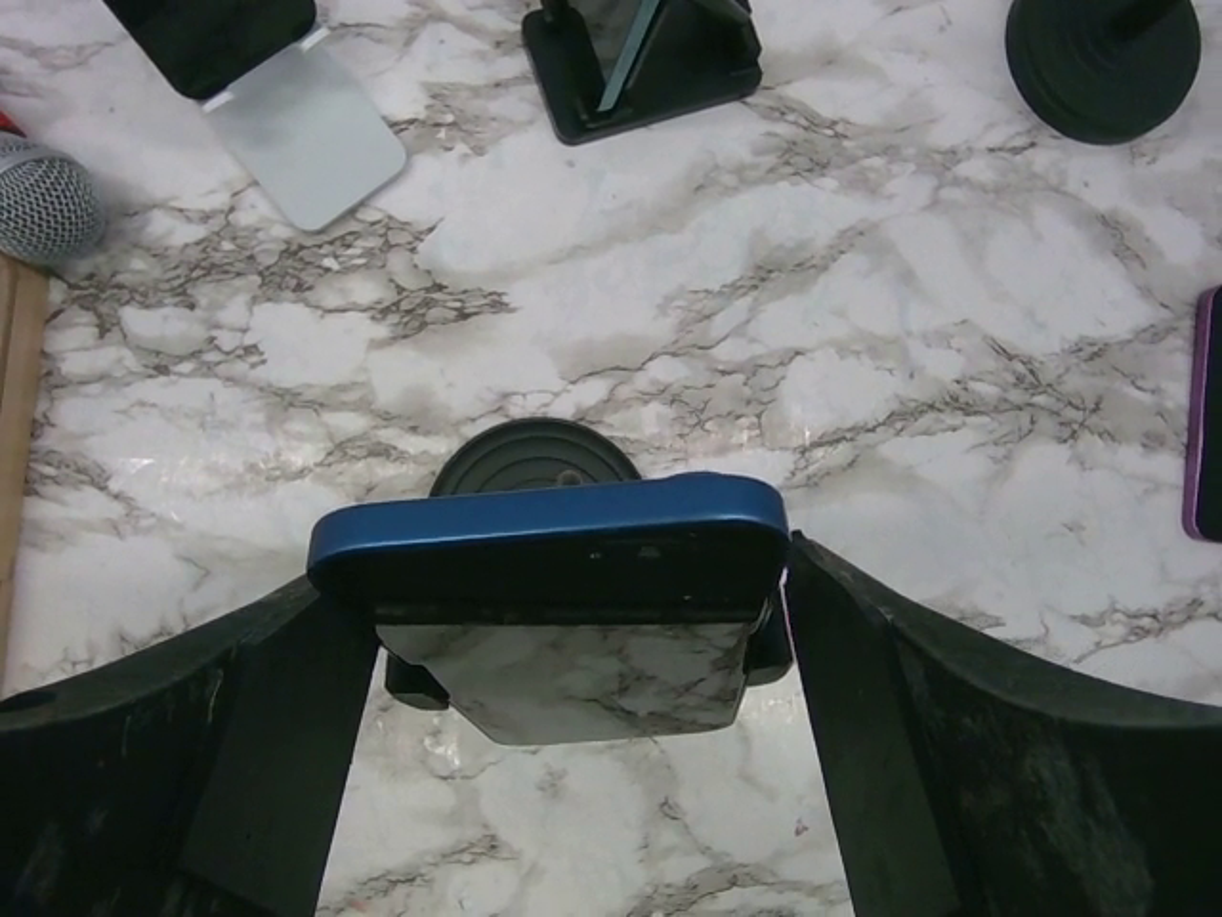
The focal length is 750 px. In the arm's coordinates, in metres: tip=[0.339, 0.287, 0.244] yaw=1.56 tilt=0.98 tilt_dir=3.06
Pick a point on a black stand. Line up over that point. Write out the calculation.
Black stand: at (697, 62)
Spot straight below the gripper: (585, 561)
Offset right in the picture ≈ 0.073 m
Offset up in the picture ≈ 0.250 m
Picture right, in the arm's axes = (cos(yaw), sin(yaw)) = (cos(1.56), sin(1.56)) = (0.011, 1.000)
Picture up, in the arm's axes = (-sin(yaw), cos(yaw)) = (-1.000, 0.011)
Move = offset right * picture right + offset up * picture up = 0.073 * (0.011, 1.000) + 0.250 * (-1.000, 0.011) = (-0.249, 0.076) m
Goal = tip + move = (0.339, 0.287) + (-0.249, 0.076) = (0.090, 0.363) m
Length of the move = sqrt((-0.249)^2 + 0.076^2) = 0.260 m
Lined up to begin with (within 0.02 m)? 0.260 >= 0.02, so no
